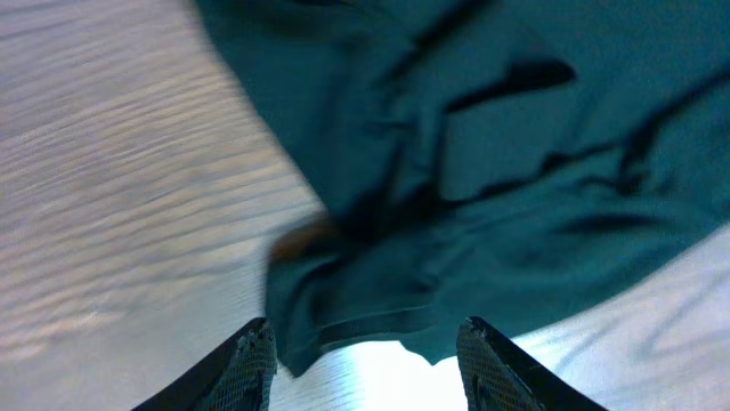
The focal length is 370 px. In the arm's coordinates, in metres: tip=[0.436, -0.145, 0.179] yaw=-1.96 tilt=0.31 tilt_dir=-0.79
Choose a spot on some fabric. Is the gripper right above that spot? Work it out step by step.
Fabric: pixel (500, 129)
Where the gripper would land: (335, 209)
Error right in the picture ~ 0.123 m
Error up in the picture ~ 0.059 m
Picture right, in the arm's axes = (cos(yaw), sin(yaw)) = (cos(-1.96), sin(-1.96)) = (-0.379, -0.925)
Picture up, in the arm's axes = (-sin(yaw), cos(yaw)) = (0.925, -0.379)
Move = error right * picture right + error up * picture up = 0.123 * (-0.379, -0.925) + 0.059 * (0.925, -0.379) = (0.008, -0.136) m
Target = tip + move = (0.436, -0.145) + (0.008, -0.136) = (0.444, -0.281) m
Length of the move = sqrt(0.008**2 + (-0.136)**2) = 0.136 m
Lined up (within 0.02 m)? 0.136 >= 0.02, so no
